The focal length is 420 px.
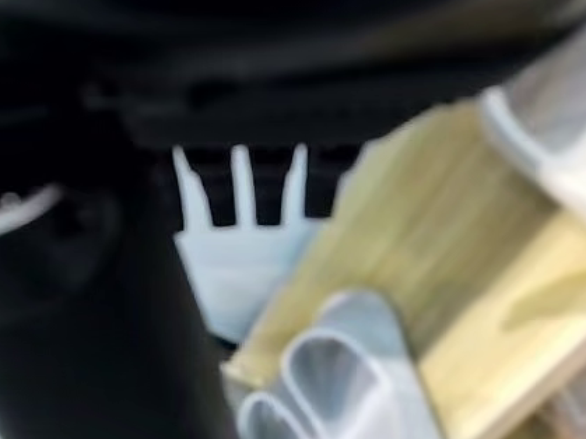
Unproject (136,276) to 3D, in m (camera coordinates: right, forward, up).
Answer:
(-0.023, 0.060, -0.008)

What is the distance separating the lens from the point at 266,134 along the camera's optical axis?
2.63 inches

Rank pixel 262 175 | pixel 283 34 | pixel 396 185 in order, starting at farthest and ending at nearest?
pixel 396 185 > pixel 262 175 > pixel 283 34

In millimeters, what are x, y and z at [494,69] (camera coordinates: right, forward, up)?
(30, 64, 22)

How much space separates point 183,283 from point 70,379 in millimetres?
22

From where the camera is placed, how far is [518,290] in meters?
0.265

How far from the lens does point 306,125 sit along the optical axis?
0.067m

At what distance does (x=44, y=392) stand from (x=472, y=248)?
31.4cm

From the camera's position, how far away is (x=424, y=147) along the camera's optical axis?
15.59 inches

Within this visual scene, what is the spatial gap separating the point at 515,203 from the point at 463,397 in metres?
0.136

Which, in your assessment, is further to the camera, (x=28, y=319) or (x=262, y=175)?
(x=262, y=175)

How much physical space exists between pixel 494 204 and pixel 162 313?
30.8cm

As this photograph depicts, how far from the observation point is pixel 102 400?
0.202 ft

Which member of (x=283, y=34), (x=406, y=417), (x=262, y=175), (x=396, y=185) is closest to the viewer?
(x=283, y=34)

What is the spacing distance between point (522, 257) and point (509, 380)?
0.077 meters

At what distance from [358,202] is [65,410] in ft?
1.242

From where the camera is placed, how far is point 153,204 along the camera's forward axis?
0.063 meters

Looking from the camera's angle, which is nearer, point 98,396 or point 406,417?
point 98,396

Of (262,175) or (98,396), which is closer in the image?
(98,396)

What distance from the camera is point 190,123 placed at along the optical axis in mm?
62

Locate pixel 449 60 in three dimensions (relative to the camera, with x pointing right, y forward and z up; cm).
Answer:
(2.2, 6.0, 2.2)

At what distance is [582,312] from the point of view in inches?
8.68

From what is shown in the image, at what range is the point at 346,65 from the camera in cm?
5.7
